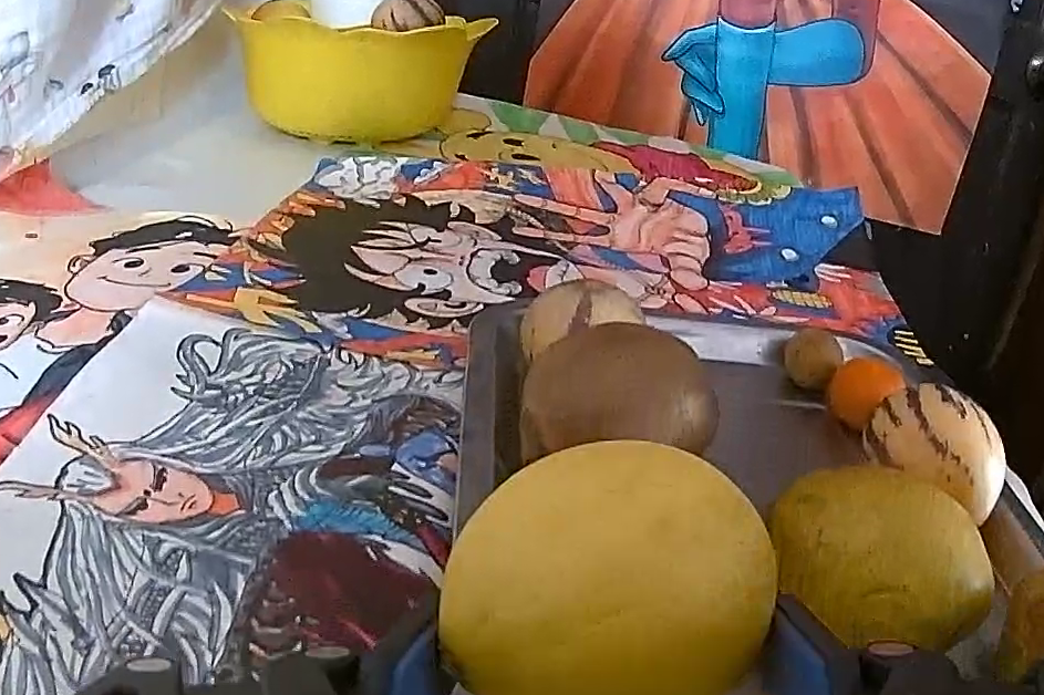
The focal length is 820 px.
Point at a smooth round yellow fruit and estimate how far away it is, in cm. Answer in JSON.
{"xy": [610, 588], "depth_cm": 11.9}
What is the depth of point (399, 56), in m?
0.528
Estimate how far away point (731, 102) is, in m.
0.961
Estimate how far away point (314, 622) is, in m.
0.180
